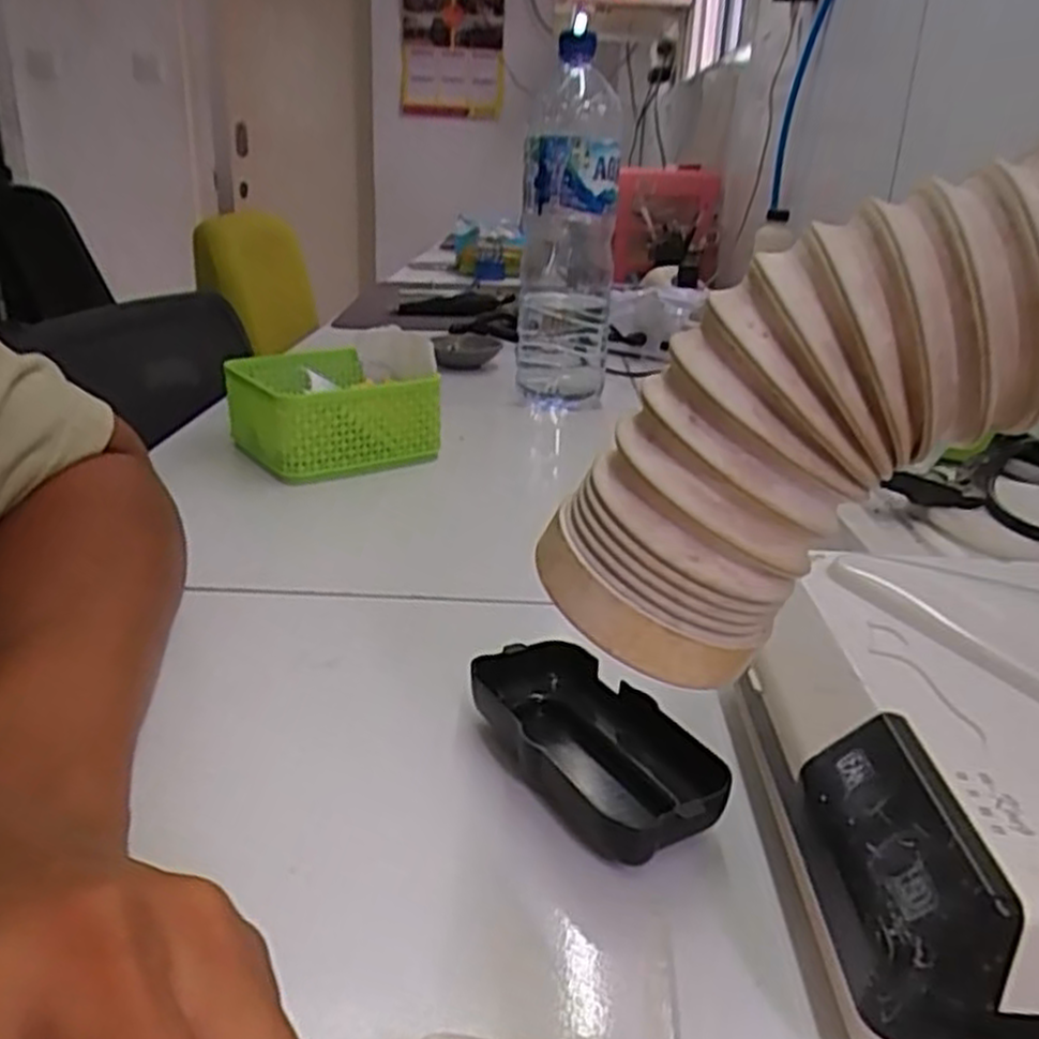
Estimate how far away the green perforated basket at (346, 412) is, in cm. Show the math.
Opposite edges: (230, 425), (440, 400)
Actual size ≈ 16.3 cm
Size in pixels = √((440 − 230)² + (425 − 400)²) = 211 px
Focal length ≈ 860 px
Depth = focal length × actual size / size in pixels = 860 × 16.3 / 211 = 66.4 cm
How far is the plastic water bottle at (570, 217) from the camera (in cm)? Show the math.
Opposite edges: (580, 32), (555, 406)
Actual size ≈ 33.9 cm
Size in pixels = √((580 − 555)² + (406 − 32)²) = 375 px
Depth = focal length × actual size / size in pixels = 860 × 33.9 / 375 = 77.7 cm
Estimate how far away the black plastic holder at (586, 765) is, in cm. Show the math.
Opposite edges: (485, 654), (693, 836)
Actual size ≈ 10.2 cm
Size in pixels = √((693 − 485)² + (836 − 654)²) = 276 px
Depth = focal length × actual size / size in pixels = 860 × 10.2 / 276 = 31.8 cm
